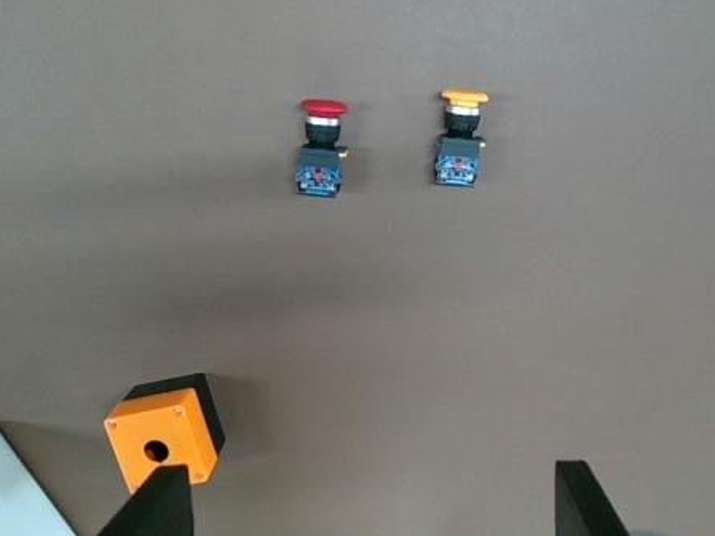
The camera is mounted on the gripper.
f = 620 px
Looking through the camera, the point at (x=379, y=480) is about 629 millimeters away.
In this image, the depth of the point at (x=479, y=342) is roughly 579 millimeters.
How much farther the point at (x=430, y=453) is than the point at (x=423, y=158) from the camera: 85 millimeters.
The point at (x=96, y=340) has a depth from the camera of 600 millimeters.
